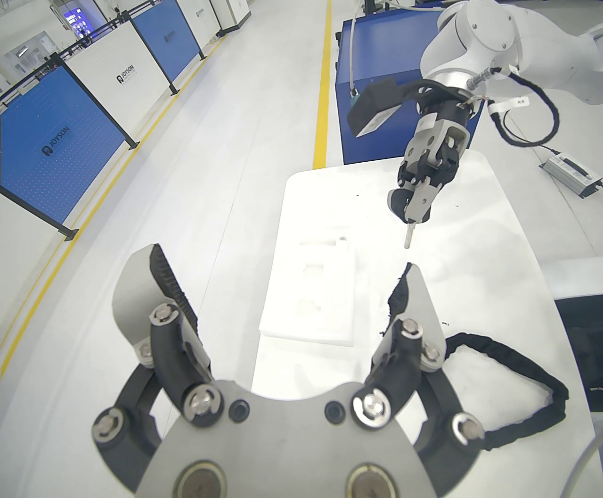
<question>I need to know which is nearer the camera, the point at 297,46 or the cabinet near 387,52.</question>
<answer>the cabinet near 387,52</answer>
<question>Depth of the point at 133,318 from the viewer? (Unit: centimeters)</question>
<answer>around 8.7 centimeters</answer>
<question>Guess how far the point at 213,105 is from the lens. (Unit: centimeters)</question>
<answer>around 291.6 centimeters</answer>
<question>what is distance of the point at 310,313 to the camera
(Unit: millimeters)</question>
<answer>around 490 millimeters</answer>
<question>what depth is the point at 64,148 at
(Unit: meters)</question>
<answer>around 2.175 meters</answer>
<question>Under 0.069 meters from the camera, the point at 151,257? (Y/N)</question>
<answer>N</answer>
